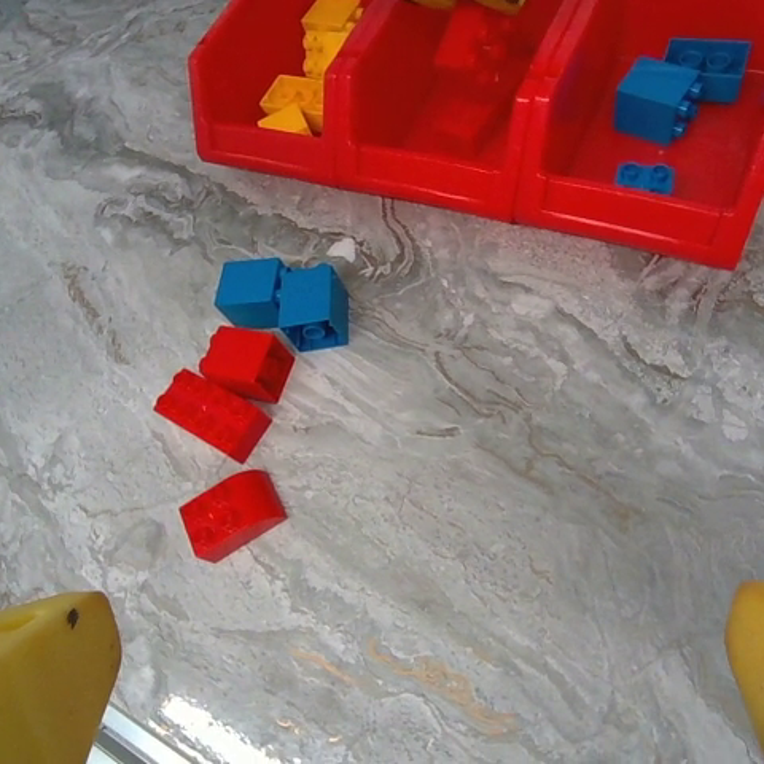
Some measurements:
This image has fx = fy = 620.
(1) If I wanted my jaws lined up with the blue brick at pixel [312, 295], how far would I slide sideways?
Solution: 6.0 centimetres left
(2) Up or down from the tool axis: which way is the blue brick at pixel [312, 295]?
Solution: down
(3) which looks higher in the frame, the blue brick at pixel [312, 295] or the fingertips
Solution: the blue brick at pixel [312, 295]
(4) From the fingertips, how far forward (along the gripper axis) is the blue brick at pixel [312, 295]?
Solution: 28.0 centimetres
